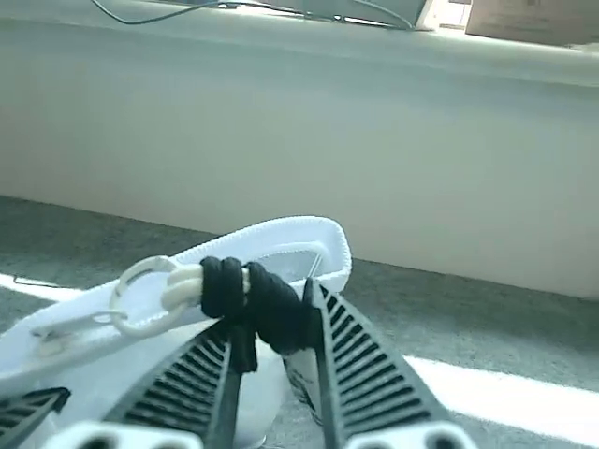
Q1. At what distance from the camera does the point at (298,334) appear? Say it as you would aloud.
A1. twelve centimetres

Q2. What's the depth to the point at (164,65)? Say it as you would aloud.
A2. forty-six centimetres

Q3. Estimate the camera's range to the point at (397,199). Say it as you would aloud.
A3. forty-nine centimetres

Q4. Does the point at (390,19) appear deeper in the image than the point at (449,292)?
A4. no

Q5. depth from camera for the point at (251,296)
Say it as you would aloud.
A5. twelve centimetres

